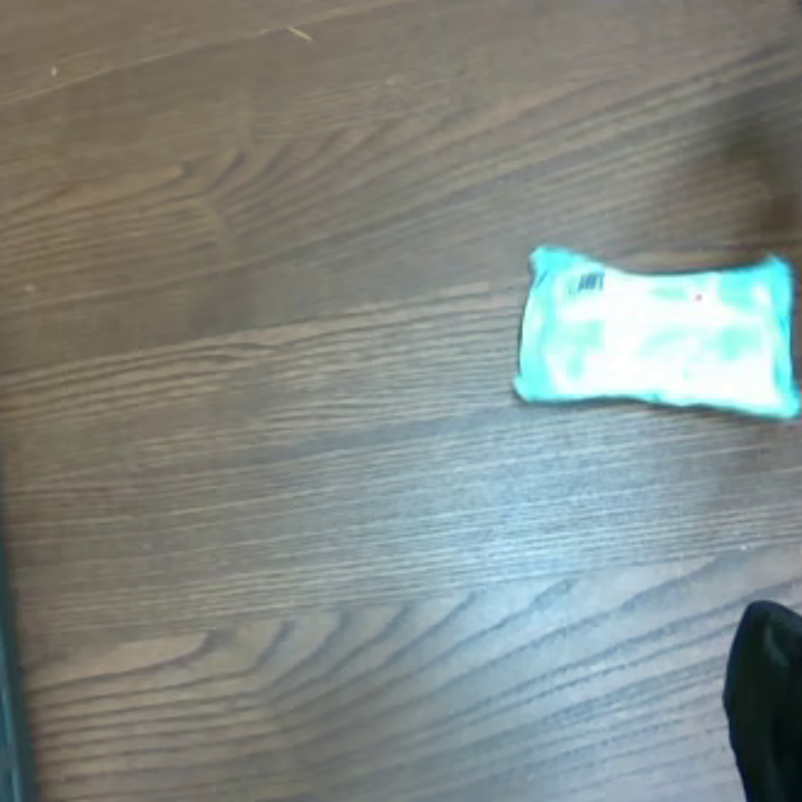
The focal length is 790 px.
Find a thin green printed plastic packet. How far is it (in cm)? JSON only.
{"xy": [664, 339], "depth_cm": 40.9}
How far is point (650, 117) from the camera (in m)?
0.46
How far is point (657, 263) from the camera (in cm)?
43.2
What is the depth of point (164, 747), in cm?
39.0
